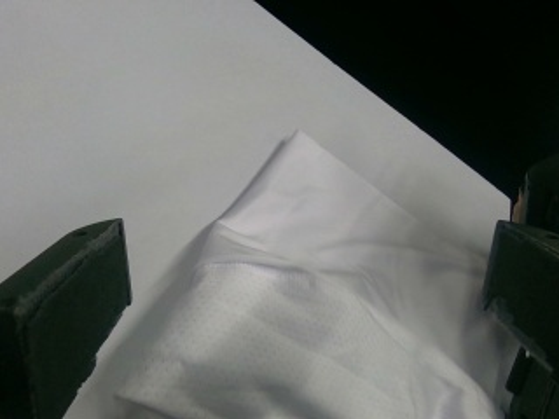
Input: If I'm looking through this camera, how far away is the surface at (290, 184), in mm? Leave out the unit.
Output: 244
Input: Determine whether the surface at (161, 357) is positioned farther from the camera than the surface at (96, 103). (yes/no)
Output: no
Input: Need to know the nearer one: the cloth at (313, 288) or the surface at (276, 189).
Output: cloth at (313, 288)
